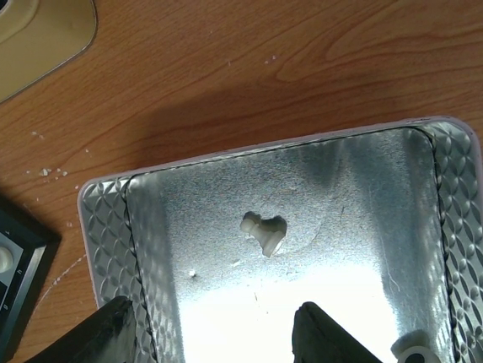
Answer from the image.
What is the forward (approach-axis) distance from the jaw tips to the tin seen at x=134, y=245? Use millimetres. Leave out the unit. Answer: 102
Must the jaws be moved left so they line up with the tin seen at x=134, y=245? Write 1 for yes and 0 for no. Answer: 1
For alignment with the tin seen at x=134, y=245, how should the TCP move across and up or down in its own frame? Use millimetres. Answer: 53 to the left, 49 down
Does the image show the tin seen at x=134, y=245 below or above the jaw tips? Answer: above
